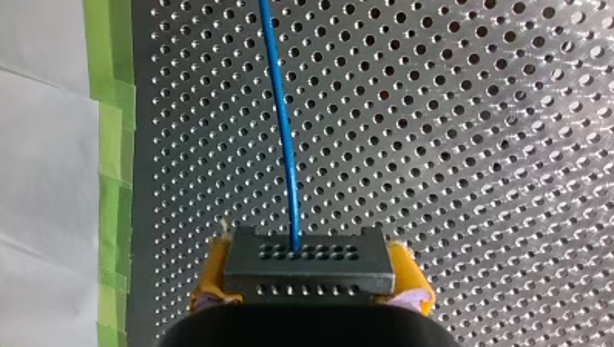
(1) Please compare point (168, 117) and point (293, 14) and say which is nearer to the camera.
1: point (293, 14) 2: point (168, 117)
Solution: 1: point (293, 14)
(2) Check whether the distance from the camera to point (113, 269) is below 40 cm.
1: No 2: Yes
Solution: 1: No
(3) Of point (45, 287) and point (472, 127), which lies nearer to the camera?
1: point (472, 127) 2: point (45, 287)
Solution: 1: point (472, 127)
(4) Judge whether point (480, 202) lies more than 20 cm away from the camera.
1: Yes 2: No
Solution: 1: Yes
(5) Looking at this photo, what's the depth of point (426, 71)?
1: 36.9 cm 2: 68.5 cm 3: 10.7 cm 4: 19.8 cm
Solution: 1: 36.9 cm
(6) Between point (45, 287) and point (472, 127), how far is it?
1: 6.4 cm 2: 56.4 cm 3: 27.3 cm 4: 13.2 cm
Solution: 2: 56.4 cm
